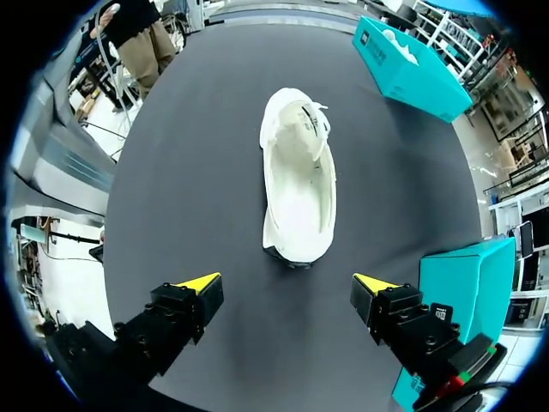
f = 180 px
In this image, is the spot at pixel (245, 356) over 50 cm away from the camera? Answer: no
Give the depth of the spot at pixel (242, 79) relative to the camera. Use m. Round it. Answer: about 0.33 m
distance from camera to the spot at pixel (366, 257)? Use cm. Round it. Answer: about 26 cm
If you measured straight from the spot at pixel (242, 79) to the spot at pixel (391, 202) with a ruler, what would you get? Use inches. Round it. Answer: about 17 in
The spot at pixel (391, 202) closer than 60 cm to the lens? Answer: yes
